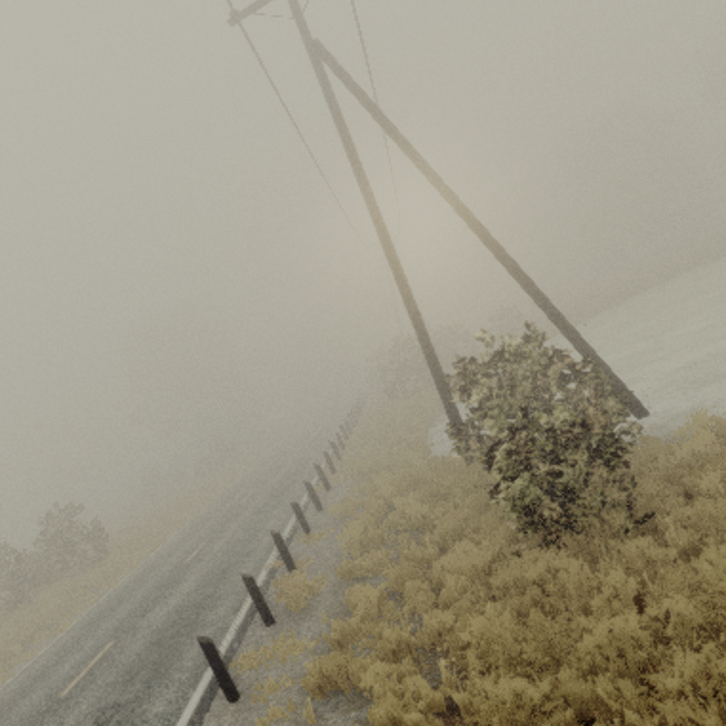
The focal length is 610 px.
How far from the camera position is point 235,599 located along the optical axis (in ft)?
40.0

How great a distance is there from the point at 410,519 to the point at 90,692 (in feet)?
23.5

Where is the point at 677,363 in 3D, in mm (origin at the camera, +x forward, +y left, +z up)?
(19224, -8723, -243)

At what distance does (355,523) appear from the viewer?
45.6ft

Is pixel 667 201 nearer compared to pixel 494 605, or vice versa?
pixel 494 605

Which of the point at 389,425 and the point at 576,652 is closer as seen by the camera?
the point at 576,652

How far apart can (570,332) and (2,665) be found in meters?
18.0

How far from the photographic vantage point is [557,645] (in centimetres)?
627

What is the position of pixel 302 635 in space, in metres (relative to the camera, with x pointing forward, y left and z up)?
(9.44, 1.01, -4.50)

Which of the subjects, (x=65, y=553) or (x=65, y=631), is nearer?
(x=65, y=631)

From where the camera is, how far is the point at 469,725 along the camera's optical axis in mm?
5378

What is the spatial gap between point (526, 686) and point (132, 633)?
398 inches

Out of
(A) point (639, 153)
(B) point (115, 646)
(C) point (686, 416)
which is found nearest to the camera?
(B) point (115, 646)

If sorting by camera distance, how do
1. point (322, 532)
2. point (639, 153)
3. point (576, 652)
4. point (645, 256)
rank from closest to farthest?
1. point (576, 652)
2. point (322, 532)
3. point (639, 153)
4. point (645, 256)

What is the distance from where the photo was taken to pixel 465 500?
12.4 metres

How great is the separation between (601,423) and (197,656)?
7.42m

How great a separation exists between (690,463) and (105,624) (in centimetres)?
1340
